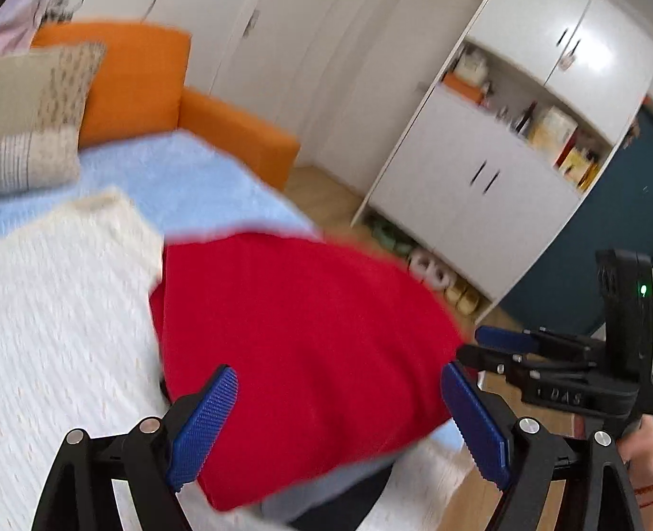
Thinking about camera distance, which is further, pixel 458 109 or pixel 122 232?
pixel 458 109

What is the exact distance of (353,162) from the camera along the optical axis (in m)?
2.235

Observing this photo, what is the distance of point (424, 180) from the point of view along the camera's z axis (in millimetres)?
1508

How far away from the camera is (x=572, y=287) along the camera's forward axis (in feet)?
4.914

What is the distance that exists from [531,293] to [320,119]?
203.3 centimetres

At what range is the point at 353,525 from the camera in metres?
0.221

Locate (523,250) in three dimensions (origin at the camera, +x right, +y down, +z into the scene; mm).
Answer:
(1063, -97, 1336)

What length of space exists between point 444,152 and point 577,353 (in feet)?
4.784

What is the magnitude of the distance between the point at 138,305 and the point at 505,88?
194.8 centimetres

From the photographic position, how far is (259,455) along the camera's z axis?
0.131 metres

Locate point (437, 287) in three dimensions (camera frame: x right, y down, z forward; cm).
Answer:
(66.2, 12.3, 165.8)

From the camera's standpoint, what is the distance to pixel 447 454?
0.345m

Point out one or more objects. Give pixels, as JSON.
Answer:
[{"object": "cream eyelet cloth", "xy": [44, 322]}]

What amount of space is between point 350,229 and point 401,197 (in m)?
0.372

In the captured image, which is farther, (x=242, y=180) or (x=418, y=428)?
(x=242, y=180)

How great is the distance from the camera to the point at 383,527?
239mm

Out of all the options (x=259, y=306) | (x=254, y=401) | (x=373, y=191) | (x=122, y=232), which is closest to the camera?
(x=254, y=401)

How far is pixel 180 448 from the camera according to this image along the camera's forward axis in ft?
0.204
